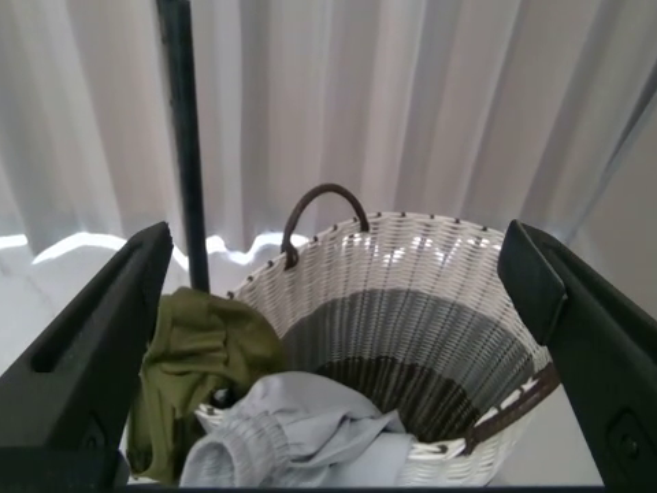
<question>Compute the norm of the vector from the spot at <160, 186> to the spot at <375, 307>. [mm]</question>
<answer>748 millimeters</answer>
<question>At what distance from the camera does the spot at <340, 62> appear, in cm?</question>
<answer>107.0 centimeters</answer>
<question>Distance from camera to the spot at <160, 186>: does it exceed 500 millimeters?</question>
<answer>yes</answer>
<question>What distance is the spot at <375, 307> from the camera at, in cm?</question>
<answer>75.6 centimeters</answer>
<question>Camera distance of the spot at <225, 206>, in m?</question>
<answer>1.237 meters</answer>
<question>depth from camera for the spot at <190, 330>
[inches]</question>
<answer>15.9 inches</answer>
